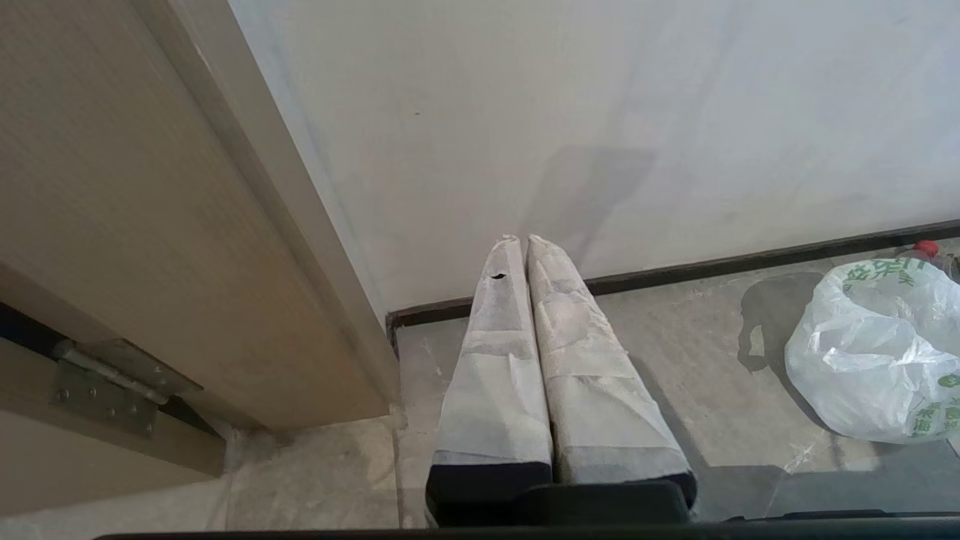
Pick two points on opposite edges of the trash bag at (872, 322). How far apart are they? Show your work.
Real size ≈ 25.9 cm
Edges: (872, 259), (872, 440)
Size in pixels = 440 - 259 = 181 px
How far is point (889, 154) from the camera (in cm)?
67.2
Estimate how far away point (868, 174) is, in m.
0.708
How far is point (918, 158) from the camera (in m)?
0.695
